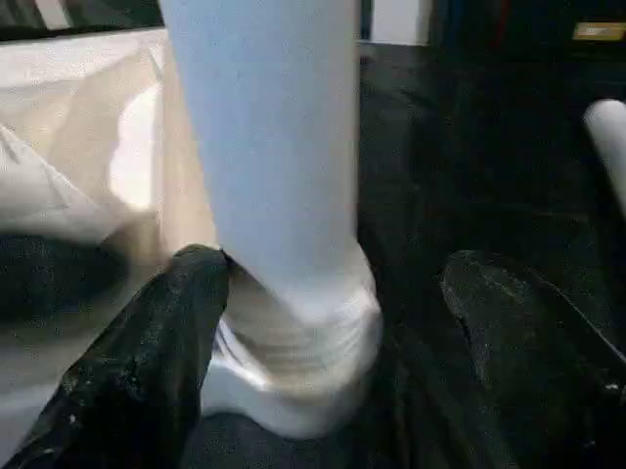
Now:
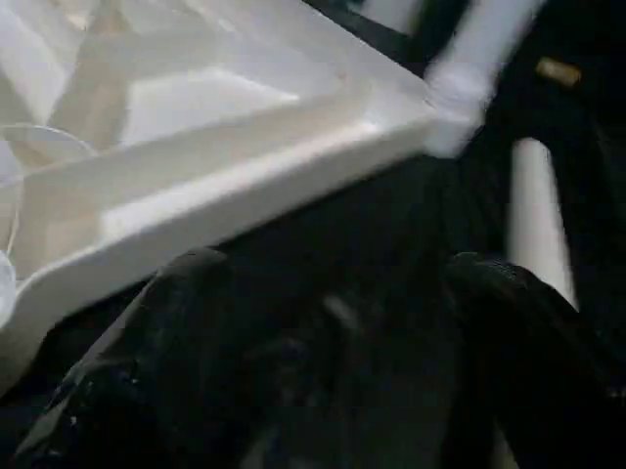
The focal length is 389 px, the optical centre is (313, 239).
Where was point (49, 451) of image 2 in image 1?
on the gripper
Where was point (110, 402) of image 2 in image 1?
on the gripper
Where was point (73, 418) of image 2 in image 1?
on the gripper
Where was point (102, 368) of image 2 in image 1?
on the gripper
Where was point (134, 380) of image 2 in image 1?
on the gripper
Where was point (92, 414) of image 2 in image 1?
on the gripper
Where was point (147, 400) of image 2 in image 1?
on the gripper
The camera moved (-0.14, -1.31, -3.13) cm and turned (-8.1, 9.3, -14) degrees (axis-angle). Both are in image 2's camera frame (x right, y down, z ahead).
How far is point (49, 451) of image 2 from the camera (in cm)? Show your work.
In image 1: it moves with the camera, so can't triangulate
Depth by eye ≈ 4.8 cm
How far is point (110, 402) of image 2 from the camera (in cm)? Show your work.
In image 1: it moves with the camera, so can't triangulate
Depth by eye ≈ 5.6 cm
